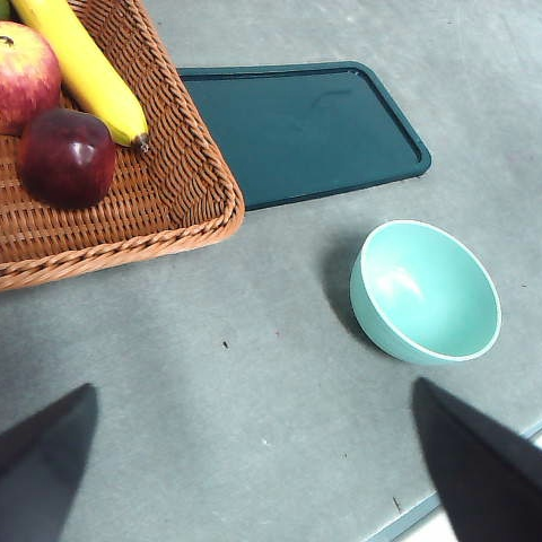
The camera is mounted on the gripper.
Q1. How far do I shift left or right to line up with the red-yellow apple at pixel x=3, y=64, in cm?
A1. My estimate is 16.2cm left.

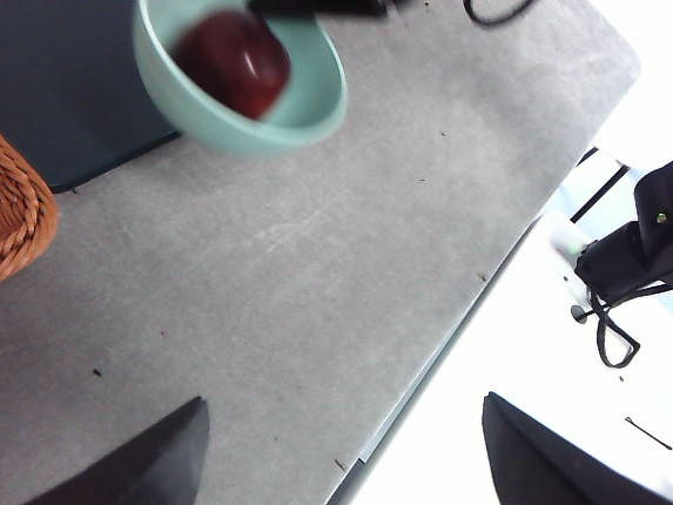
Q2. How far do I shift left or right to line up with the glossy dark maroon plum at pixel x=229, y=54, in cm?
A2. My estimate is 7.1cm left.

